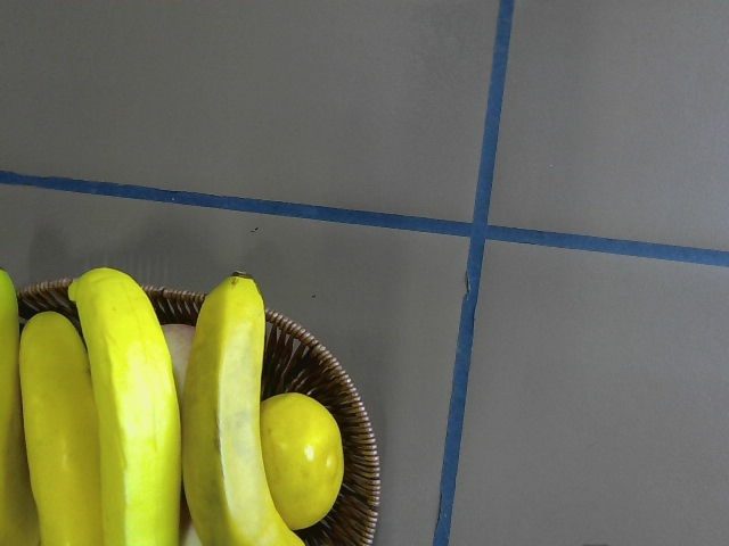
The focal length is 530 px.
the round yellow fruit at x=302, y=455 real-world length (meters) ... 0.077
